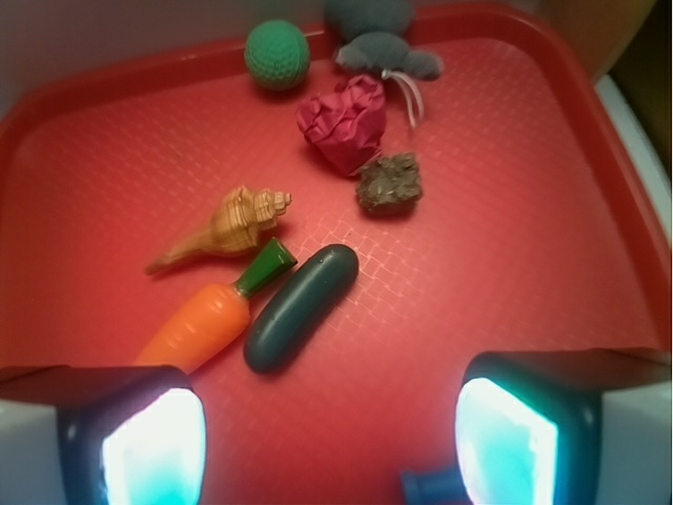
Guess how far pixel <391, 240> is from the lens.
roughly 7.5 inches

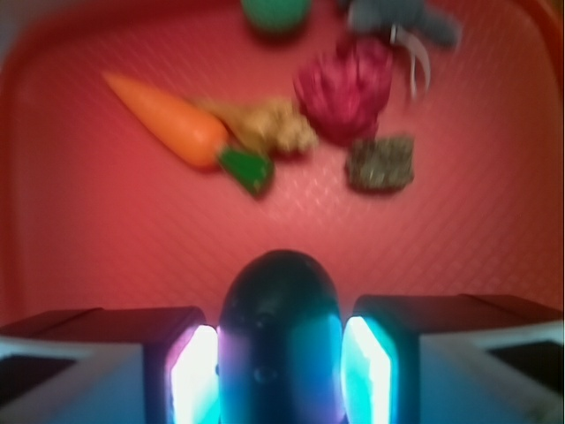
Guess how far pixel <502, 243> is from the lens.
roughly 6.4 inches

